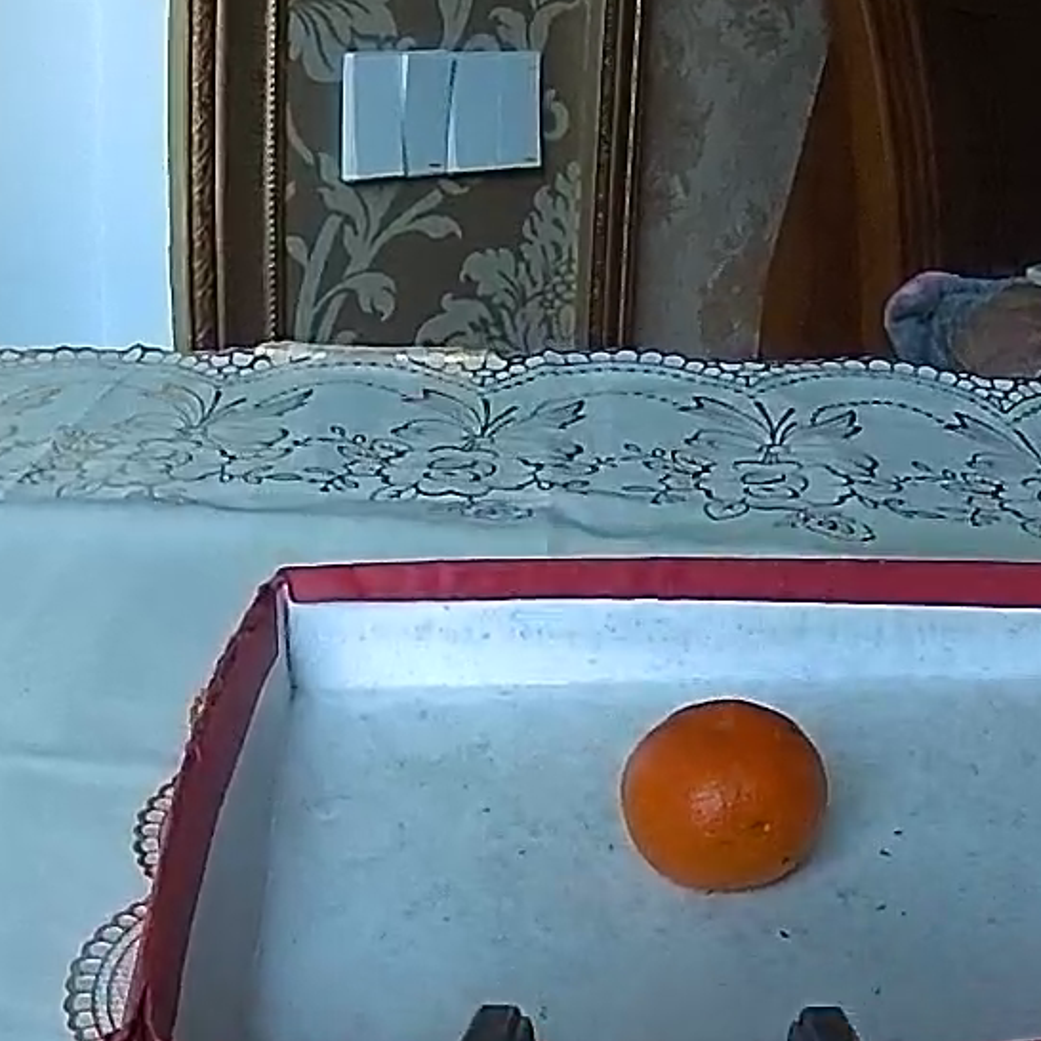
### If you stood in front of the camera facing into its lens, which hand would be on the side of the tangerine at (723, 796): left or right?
left

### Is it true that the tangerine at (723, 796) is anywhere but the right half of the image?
no

